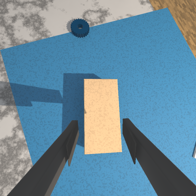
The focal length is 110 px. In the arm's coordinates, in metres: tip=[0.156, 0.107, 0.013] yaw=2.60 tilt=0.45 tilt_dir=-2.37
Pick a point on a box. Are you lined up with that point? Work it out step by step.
Box: pixel (101, 116)
Where the gripper would land: (96, 124)
Gap right in the image ≈ 0.008 m
Gap up in the image ≈ 0.012 m
Image right, in the arm's axes = (cos(yaw), sin(yaw)) = (cos(2.60), sin(2.60)) = (-0.857, 0.516)
Image up, in the arm's axes = (-sin(yaw), cos(yaw)) = (-0.516, -0.857)
Move = gap right · image right + gap up · image up = 0.008 · (-0.857, 0.516) + 0.012 · (-0.516, -0.857) = (-0.013, -0.006) m
Target = tip + move = (0.156, 0.107) + (-0.013, -0.006) = (0.143, 0.101) m
Length of the move = √((-0.013)² + (-0.006)²) = 0.014 m
Lined up (within 0.02 m)? 0.014 < 0.02, so yes
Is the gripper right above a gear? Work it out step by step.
Gear: pixel (80, 24)
Where the gripper would land: (96, 124)
Gap right in the image ≈ -0.027 m
Gap up in the image ≈ 0.210 m
Image right, in the arm's axes = (cos(yaw), sin(yaw)) = (cos(2.60), sin(2.60)) = (-0.857, 0.516)
Image up, in the arm's axes = (-sin(yaw), cos(yaw)) = (-0.516, -0.857)
Move = gap right · image right + gap up · image up = -0.027 · (-0.857, 0.516) + 0.210 · (-0.516, -0.857) = (-0.085, -0.194) m
Target = tip + move = (0.156, 0.107) + (-0.085, -0.194) = (0.071, -0.087) m
Length of the move = √((-0.085)² + (-0.194)²) = 0.212 m
Lined up (within 0.02 m)? 0.212 ≥ 0.02, so no
